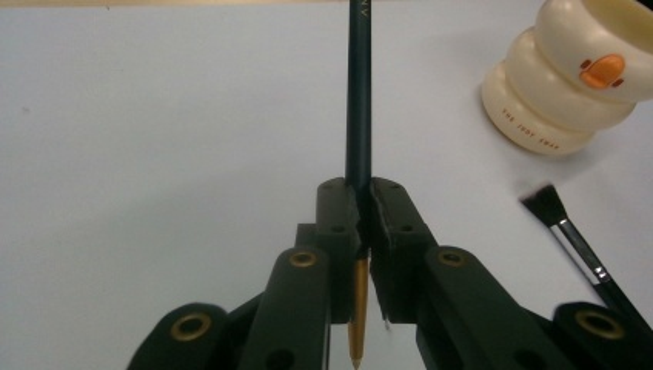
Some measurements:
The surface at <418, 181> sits 9.3 in from the camera.
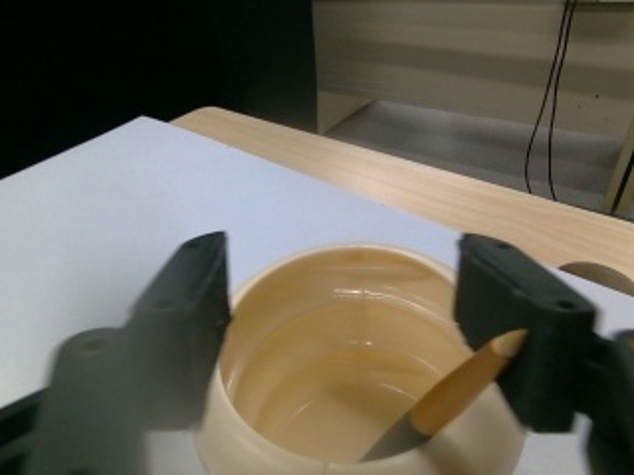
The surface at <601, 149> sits 52.1 in from the camera.
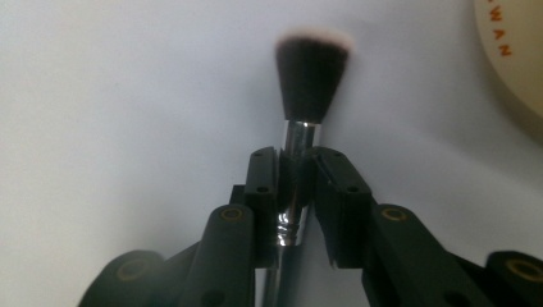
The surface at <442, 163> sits 3.9 in from the camera.
